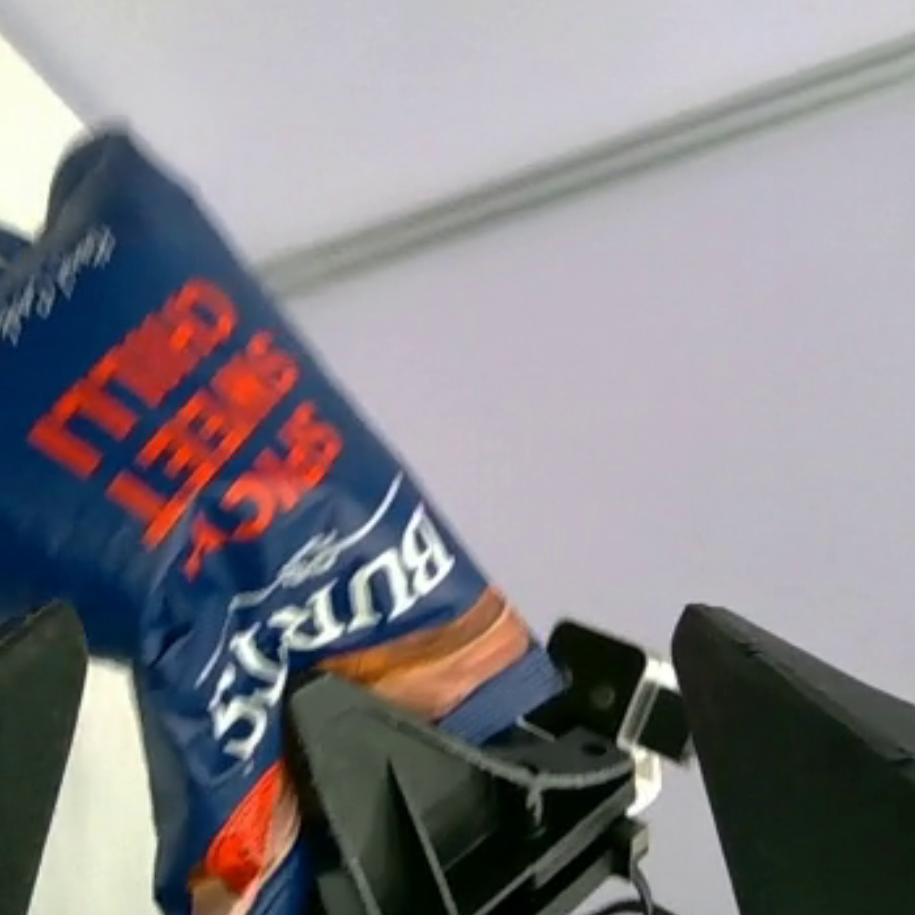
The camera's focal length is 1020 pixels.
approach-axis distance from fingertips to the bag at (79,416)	2.4 inches.
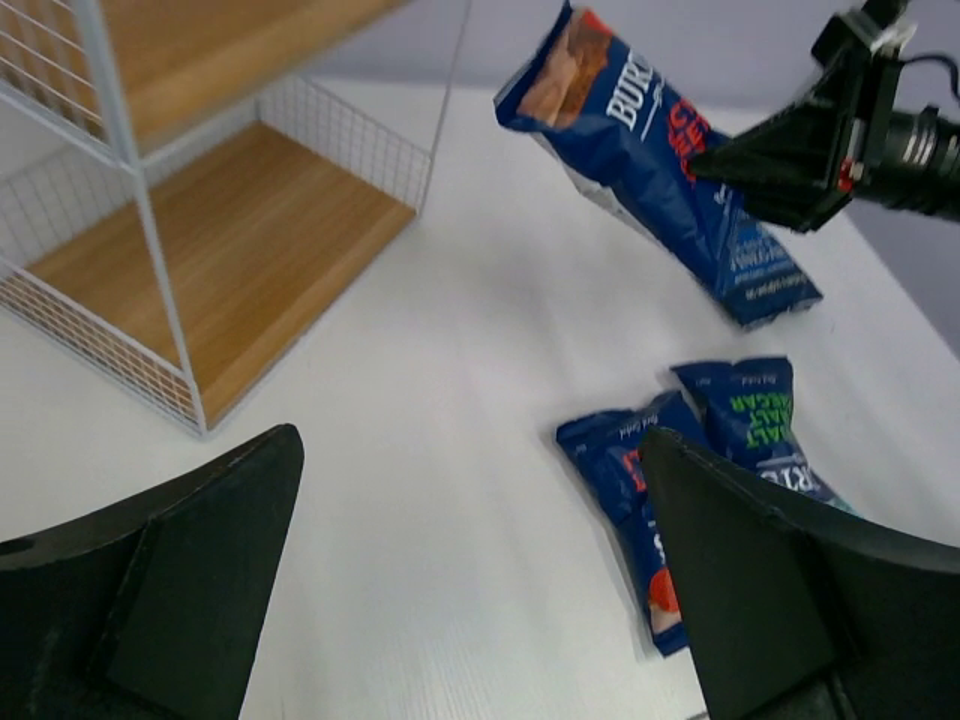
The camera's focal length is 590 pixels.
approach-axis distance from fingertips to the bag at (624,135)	9.3 inches.
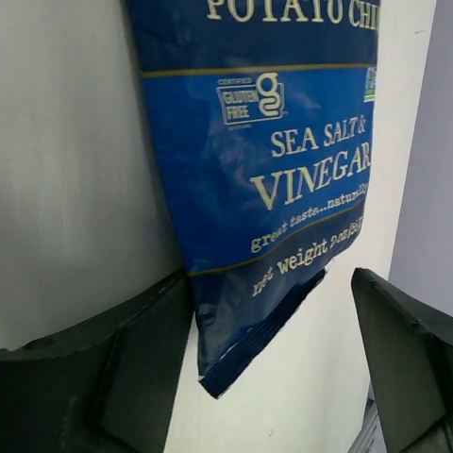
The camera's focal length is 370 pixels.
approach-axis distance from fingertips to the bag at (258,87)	1.4 inches.
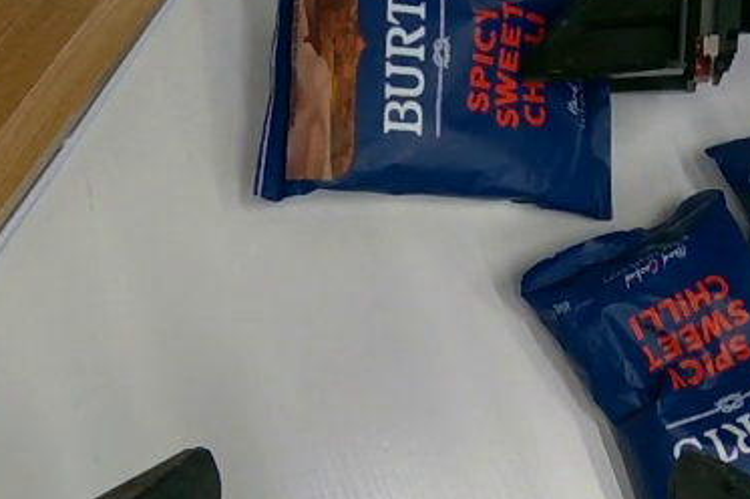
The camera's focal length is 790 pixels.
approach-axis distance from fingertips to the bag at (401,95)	10.1 inches.
